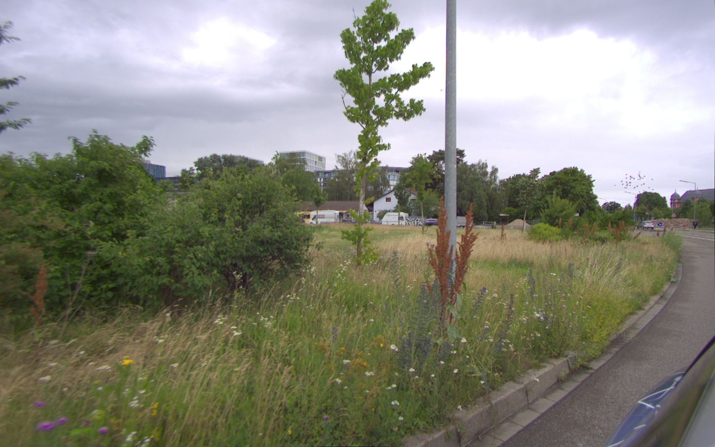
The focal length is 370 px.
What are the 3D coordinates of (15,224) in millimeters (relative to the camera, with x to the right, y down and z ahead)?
(-3341, 46, 3664)

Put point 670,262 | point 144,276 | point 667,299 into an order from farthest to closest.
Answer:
1. point 670,262
2. point 667,299
3. point 144,276

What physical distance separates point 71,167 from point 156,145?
3.99 feet

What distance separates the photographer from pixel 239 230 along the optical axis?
211 inches

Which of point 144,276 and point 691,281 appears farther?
point 691,281

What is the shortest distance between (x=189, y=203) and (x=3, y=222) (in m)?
1.73

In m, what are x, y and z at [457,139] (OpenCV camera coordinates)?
(1.27, -0.93, 4.51)

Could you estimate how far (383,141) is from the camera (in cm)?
728

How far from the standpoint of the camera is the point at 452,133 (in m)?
4.54

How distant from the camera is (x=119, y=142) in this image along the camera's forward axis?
5042 mm

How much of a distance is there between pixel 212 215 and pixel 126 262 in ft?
4.81

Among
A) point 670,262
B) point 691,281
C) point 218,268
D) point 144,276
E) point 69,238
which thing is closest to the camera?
point 144,276

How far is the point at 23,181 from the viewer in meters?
4.63

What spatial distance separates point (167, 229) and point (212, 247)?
0.51m

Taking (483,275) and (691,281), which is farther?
(691,281)

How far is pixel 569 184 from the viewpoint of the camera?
5945cm

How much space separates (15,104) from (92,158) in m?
5.06

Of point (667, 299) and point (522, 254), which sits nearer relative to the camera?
point (667, 299)

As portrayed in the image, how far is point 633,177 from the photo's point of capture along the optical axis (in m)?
44.0

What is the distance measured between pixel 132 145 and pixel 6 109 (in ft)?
15.1

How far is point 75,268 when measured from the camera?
4322 millimetres

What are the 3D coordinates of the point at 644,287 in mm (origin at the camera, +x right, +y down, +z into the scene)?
(5997, 1347, 7588)

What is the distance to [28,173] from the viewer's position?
4642 mm
